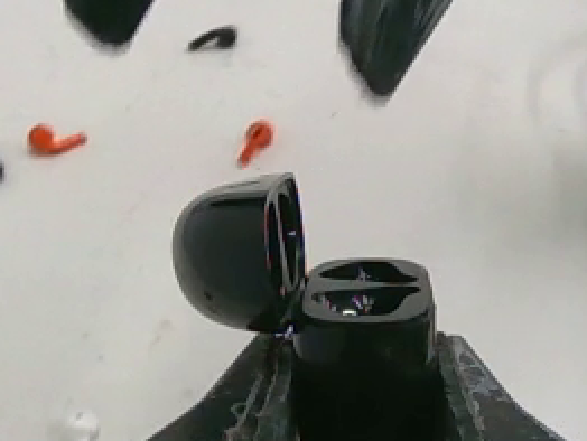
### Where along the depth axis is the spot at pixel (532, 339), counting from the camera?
43.1 centimetres.

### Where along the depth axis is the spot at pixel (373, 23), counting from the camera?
12.8 centimetres.

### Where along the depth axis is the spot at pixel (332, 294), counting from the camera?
13.0 centimetres.

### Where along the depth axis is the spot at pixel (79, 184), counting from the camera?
51.0 centimetres.

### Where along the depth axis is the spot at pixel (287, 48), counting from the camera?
59.9 centimetres.

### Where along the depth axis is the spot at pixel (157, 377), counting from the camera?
42.1 centimetres.

